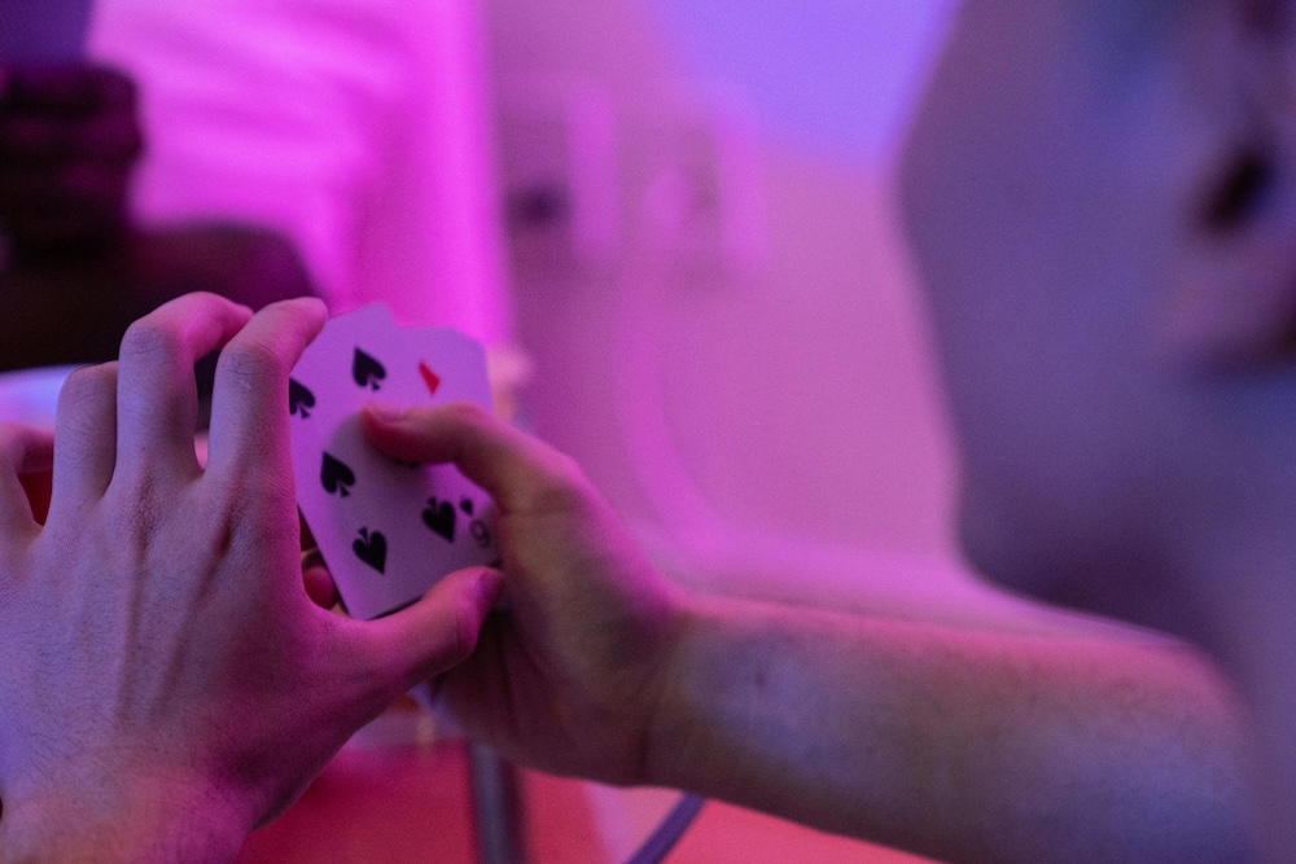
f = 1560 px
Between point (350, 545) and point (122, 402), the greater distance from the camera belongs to point (350, 545).
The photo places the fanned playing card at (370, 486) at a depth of 471 mm.
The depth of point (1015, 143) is 410 mm.
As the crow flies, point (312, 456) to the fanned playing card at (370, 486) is 26 mm.
